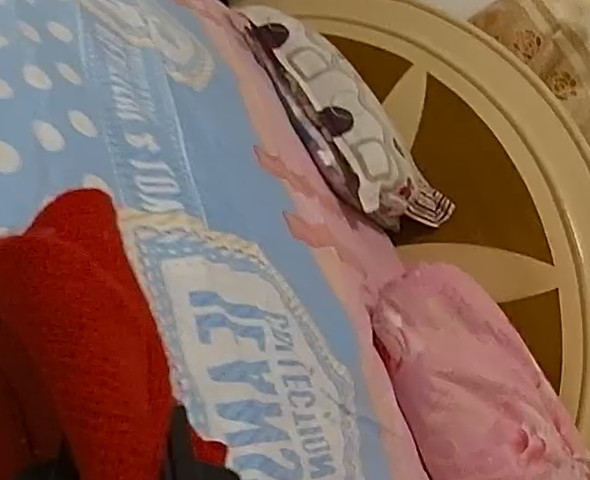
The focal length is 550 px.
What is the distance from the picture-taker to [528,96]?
119.6 cm

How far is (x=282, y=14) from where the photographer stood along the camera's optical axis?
1196 millimetres

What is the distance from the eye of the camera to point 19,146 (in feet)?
1.05

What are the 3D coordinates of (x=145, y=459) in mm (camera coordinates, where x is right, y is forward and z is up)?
(-27, 96, -42)

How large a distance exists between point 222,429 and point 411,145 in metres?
1.08

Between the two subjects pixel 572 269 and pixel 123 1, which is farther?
pixel 572 269

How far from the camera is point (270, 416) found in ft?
1.36

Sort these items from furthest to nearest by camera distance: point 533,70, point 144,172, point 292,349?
1. point 533,70
2. point 292,349
3. point 144,172

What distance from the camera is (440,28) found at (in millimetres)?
1341

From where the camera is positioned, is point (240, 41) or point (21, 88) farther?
point (240, 41)

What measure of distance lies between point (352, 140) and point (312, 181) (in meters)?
0.16

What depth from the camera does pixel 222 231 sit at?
515 millimetres

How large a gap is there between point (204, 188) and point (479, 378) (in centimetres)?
46.5

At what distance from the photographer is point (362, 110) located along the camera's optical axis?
1.07 meters

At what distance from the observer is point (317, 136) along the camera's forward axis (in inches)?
41.16

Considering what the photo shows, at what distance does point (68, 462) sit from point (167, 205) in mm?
370

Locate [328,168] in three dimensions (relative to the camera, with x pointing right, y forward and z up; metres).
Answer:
(0.066, 1.012, 0.131)

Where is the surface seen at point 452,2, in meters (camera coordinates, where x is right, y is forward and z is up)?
(0.468, 1.369, 0.636)

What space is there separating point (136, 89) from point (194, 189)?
12.4 cm

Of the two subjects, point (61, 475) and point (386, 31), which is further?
point (386, 31)

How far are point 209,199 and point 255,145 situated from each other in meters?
0.26

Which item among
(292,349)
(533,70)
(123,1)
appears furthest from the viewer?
(533,70)

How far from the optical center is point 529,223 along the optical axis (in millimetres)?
1143
